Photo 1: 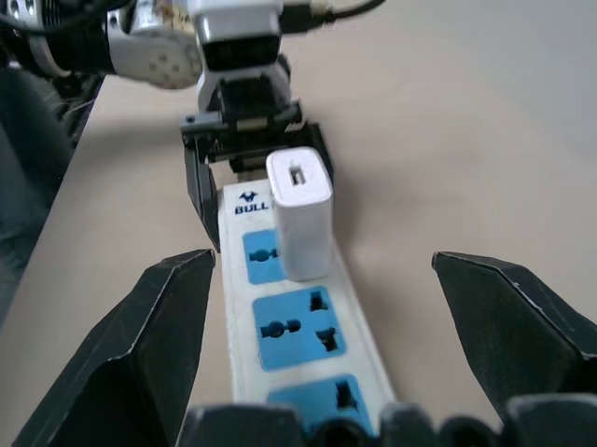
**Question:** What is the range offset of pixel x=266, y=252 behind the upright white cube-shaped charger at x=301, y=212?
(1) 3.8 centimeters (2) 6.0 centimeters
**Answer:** 1

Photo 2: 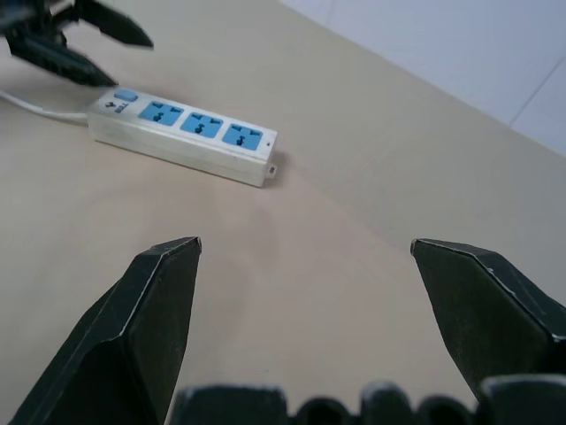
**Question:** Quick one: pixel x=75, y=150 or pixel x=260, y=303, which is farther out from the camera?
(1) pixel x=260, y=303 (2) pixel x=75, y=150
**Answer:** 2

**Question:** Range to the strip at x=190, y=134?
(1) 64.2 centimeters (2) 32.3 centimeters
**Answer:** 2

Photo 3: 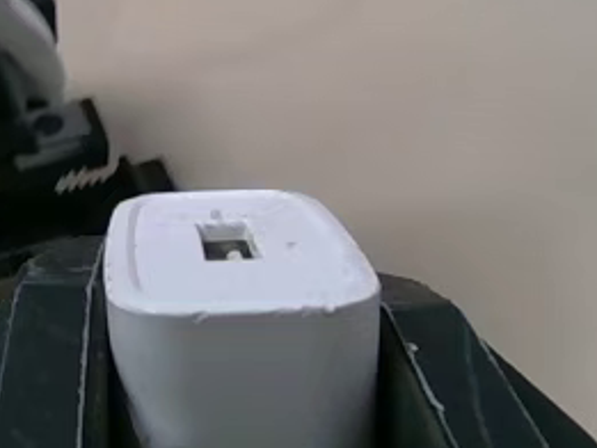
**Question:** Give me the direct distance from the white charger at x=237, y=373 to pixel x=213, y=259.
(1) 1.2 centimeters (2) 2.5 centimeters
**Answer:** 1

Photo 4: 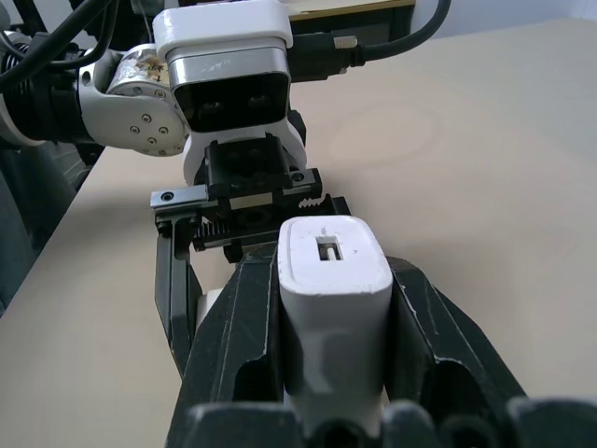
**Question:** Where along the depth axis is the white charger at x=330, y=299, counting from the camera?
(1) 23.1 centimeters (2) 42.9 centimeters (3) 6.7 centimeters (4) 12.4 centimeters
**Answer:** 3

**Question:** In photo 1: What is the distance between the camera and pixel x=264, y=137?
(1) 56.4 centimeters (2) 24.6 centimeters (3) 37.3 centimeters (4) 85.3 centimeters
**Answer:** 2

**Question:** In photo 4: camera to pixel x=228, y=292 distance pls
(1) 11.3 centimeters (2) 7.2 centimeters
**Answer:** 2

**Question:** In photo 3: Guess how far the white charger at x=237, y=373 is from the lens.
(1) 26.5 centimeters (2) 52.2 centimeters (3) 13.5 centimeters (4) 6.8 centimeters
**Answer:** 4

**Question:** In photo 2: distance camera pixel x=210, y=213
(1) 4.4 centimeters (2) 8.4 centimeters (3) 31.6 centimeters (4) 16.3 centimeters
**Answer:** 3

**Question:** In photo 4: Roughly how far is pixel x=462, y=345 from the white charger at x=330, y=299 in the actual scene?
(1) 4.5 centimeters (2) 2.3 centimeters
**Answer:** 2

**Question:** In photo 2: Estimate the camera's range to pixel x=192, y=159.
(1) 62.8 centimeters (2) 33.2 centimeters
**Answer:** 2

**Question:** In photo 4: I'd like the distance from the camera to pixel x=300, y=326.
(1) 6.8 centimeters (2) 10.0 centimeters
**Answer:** 1

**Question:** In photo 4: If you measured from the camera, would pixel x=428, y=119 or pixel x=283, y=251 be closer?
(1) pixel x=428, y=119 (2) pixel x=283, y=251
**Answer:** 2

